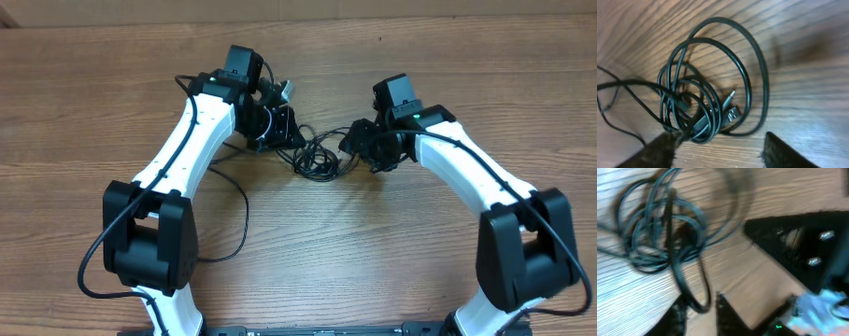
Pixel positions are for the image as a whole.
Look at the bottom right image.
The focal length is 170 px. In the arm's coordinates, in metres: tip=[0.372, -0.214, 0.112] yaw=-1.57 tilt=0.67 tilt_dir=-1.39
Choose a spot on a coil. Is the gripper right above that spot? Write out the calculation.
Coil: pixel (662, 228)
Spot straight below the gripper: (637, 246)
Error right in the picture ≈ 0.029 m
Error up in the picture ≈ 0.015 m
Picture right, in the arm's axes = (cos(yaw), sin(yaw)) = (cos(-1.57), sin(-1.57)) = (0.001, -1.000)
Picture up, in the arm's axes = (-sin(yaw), cos(yaw)) = (1.000, 0.001)
Move = error right * picture right + error up * picture up = 0.029 * (0.001, -1.000) + 0.015 * (1.000, 0.001) = (0.015, -0.029) m
Target = tip + move = (0.372, -0.214) + (0.015, -0.029) = (0.387, -0.243) m
Length of the move = sqrt(0.015^2 + (-0.029)^2) = 0.033 m
Lined up (within 0.02 m)? 0.033 >= 0.02, so no
